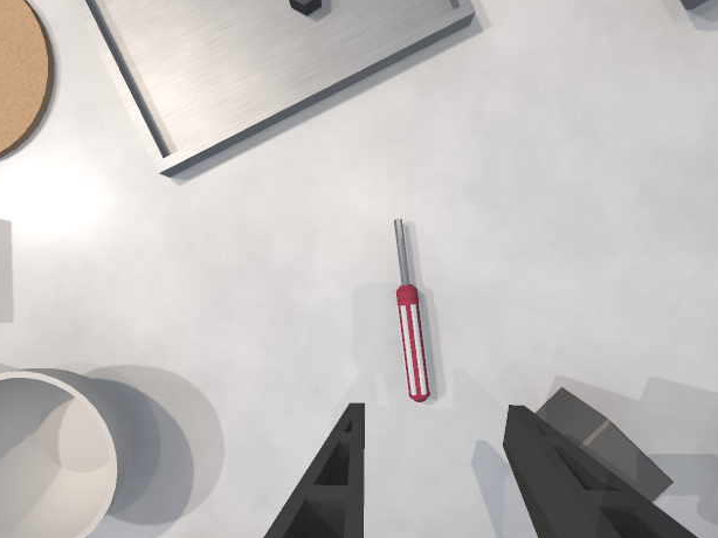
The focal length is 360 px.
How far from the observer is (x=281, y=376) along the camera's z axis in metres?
0.199

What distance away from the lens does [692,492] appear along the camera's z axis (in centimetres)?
19.4

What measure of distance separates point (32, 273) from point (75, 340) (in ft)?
0.147

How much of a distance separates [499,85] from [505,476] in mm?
211

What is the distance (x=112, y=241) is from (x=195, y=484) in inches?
5.68

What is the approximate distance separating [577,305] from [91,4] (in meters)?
0.303

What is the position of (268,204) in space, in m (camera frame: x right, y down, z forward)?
(-0.049, -0.035, 0.195)

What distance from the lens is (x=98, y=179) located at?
0.649ft

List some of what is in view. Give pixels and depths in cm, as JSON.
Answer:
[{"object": "bowl", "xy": [50, 457], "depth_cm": 20.0}, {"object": "nut", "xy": [305, 2], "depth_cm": 18.0}, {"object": "screwdriver", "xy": [411, 328], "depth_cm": 18.4}]

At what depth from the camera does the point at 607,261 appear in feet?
0.627

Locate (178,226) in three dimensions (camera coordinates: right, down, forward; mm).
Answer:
(-99, -23, 197)

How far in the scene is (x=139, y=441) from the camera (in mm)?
203

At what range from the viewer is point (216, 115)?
7.54 inches

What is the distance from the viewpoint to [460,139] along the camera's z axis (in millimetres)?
191

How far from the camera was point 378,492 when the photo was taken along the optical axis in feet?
0.654
